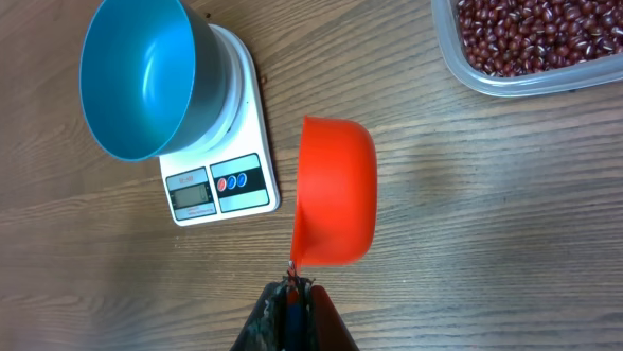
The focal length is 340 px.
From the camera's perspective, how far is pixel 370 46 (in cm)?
31.8

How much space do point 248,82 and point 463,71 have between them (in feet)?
0.70

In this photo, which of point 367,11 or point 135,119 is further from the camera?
point 135,119

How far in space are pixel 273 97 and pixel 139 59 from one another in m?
0.16

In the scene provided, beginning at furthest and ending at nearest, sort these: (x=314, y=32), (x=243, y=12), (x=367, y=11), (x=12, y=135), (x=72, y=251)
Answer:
1. (x=12, y=135)
2. (x=72, y=251)
3. (x=243, y=12)
4. (x=314, y=32)
5. (x=367, y=11)

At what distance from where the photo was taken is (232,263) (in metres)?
0.40

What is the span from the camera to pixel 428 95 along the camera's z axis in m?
0.30

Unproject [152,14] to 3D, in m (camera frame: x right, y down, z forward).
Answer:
(-0.164, -0.166, 0.349)

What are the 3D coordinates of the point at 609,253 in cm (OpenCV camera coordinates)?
(21.0, 5.5, 24.4)

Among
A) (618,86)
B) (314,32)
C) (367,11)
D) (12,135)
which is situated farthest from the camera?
(12,135)

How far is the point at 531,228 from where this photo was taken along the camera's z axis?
0.27m

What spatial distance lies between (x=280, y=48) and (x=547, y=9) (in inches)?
9.17

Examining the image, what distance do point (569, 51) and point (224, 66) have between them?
0.27 m

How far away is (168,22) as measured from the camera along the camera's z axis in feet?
1.18

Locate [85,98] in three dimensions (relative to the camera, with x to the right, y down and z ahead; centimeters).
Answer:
(-23.7, -8.1, 35.4)

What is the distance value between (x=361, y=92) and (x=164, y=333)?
1.312 ft

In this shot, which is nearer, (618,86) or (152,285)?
(618,86)

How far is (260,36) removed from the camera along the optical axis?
1.225ft

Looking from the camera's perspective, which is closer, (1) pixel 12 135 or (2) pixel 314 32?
(2) pixel 314 32

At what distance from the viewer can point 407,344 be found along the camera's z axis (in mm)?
309

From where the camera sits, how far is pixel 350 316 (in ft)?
1.09

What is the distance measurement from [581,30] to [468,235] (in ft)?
0.53

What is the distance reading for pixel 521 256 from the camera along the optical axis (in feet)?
0.88
